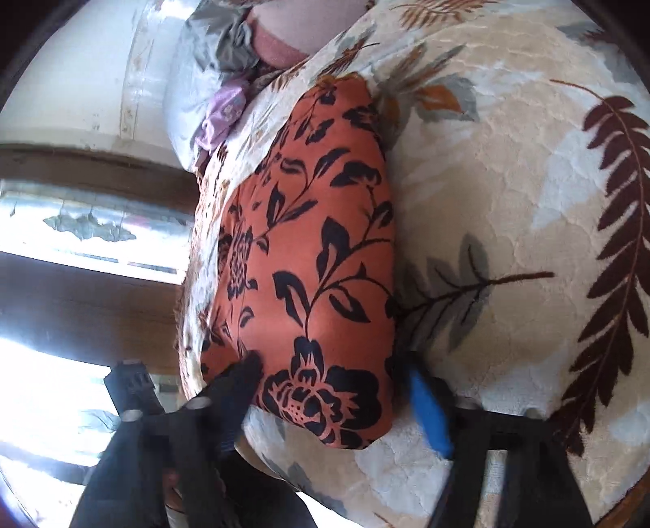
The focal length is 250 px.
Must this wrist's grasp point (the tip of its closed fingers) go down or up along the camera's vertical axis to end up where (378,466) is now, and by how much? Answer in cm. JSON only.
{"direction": "down", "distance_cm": 7.6}

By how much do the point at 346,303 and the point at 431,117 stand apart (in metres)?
0.152

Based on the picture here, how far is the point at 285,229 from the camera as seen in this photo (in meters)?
0.161

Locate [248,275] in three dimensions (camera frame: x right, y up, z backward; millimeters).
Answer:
(-65, 8, -192)

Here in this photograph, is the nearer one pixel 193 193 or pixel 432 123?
pixel 432 123

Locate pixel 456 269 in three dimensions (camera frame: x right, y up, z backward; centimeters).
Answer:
(6.7, 0.9, -11.9)

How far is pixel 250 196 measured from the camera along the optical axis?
0.244 m

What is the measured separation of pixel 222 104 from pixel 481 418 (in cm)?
70.2

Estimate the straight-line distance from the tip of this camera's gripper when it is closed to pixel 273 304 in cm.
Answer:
5.1

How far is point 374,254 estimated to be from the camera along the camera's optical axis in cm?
12.0

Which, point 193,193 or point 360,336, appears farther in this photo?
point 193,193

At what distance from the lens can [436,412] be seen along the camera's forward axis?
73mm

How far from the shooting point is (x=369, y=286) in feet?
0.377

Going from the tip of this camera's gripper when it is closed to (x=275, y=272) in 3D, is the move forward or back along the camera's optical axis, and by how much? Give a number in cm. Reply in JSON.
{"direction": "forward", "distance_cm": 2.9}

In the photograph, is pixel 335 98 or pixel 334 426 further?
pixel 335 98

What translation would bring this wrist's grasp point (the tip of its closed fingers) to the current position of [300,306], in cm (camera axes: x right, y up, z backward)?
(-1.7, 2.6, -0.3)

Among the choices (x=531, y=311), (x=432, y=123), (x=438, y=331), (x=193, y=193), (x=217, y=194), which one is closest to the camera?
(x=531, y=311)

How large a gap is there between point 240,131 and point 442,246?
602 millimetres

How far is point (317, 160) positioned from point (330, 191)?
0.040 meters

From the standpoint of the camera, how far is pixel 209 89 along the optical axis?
1.474 feet

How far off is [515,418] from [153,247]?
4.152 ft

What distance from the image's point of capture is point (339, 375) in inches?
4.15

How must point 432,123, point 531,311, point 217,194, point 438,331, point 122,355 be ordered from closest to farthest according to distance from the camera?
point 531,311 → point 438,331 → point 432,123 → point 217,194 → point 122,355

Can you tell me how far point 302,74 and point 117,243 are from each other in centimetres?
104.0

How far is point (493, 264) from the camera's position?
10.4 centimetres

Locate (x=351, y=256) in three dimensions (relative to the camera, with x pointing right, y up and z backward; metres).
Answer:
(0.010, 0.014, -0.119)

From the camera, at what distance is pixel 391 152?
6.65 inches
